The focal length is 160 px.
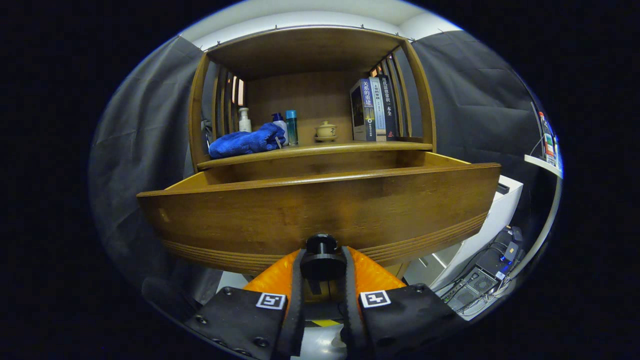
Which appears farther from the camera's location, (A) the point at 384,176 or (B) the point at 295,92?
(B) the point at 295,92

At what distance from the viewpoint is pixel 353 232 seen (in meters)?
0.147

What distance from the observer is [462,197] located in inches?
5.75

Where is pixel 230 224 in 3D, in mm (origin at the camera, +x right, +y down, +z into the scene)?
(-90, 42, 137)

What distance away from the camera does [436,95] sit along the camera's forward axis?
0.806 m

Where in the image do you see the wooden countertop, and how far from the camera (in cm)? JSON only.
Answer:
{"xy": [350, 148], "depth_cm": 30.6}

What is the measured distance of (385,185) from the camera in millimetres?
135

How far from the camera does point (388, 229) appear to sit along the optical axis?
0.150 metres

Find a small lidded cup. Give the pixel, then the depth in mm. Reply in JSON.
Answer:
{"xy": [325, 131], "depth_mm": 559}

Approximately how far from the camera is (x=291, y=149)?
347mm

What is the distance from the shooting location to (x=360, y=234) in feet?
0.487

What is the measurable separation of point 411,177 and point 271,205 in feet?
0.417

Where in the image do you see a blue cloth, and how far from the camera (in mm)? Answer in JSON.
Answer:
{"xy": [246, 141], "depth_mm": 328}

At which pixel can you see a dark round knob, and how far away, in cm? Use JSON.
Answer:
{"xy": [321, 260], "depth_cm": 10.6}

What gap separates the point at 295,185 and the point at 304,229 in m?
0.047

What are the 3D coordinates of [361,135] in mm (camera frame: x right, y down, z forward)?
(130, -202, 525)

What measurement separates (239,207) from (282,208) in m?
0.040

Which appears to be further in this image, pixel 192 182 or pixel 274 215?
pixel 192 182

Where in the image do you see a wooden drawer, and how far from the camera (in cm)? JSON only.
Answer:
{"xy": [320, 210], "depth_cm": 13.7}

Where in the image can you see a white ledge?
[544, 165]

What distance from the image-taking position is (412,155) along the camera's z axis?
37.3 cm

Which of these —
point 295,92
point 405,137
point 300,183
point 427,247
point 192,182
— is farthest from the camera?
point 295,92

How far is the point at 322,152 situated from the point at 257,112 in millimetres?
488
